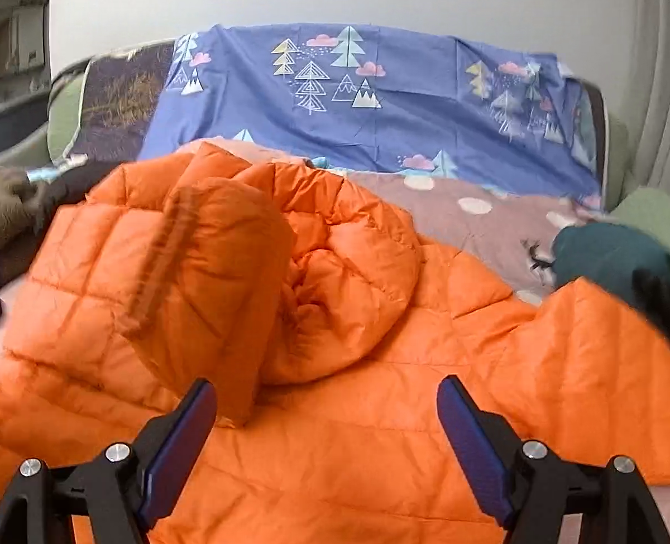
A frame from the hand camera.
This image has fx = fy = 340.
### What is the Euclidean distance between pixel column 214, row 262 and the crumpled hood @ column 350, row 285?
Approximately 12.1 cm.

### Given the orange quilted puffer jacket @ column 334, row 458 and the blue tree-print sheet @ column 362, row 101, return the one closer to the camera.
The orange quilted puffer jacket.

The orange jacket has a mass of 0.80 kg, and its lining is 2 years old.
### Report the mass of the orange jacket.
The orange jacket has a mass of 0.80 kg.

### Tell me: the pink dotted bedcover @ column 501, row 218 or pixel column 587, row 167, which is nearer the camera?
The pink dotted bedcover @ column 501, row 218.

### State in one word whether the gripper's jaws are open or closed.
Open

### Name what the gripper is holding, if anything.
Nothing is held

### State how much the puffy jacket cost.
Can't tell from the photo

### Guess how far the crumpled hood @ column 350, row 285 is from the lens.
Approximately 26.9 cm.

